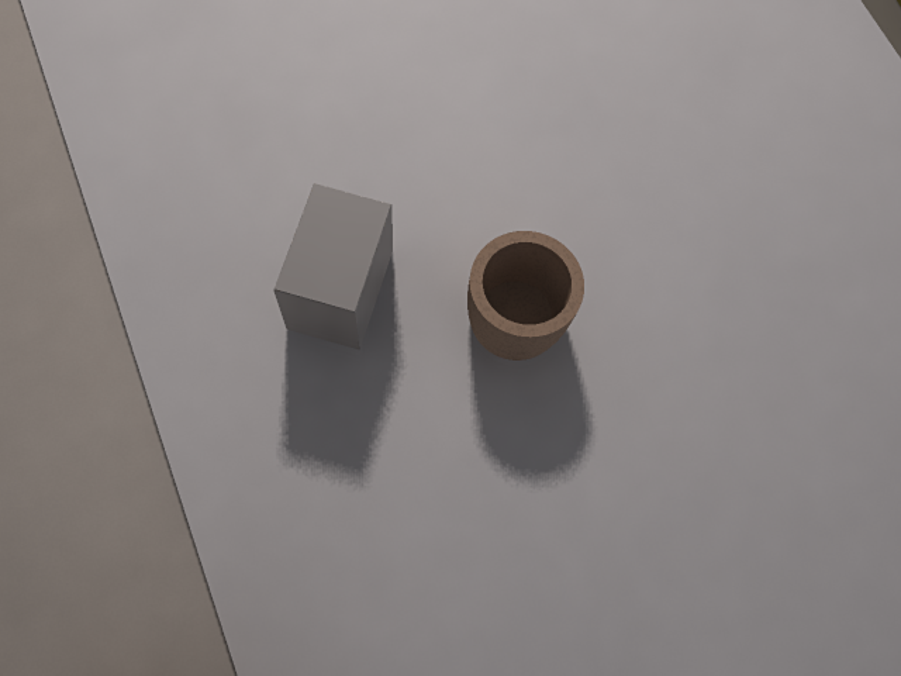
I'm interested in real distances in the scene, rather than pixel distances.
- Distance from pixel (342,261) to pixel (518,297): 8 centimeters
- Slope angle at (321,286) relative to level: 0 deg
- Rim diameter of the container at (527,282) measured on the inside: 3 centimeters
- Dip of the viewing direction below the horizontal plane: 70 deg
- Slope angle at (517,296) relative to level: 0 deg
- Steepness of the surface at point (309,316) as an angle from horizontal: 90 deg
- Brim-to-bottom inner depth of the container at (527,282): 3 centimeters
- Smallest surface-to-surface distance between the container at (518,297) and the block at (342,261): 3 centimeters
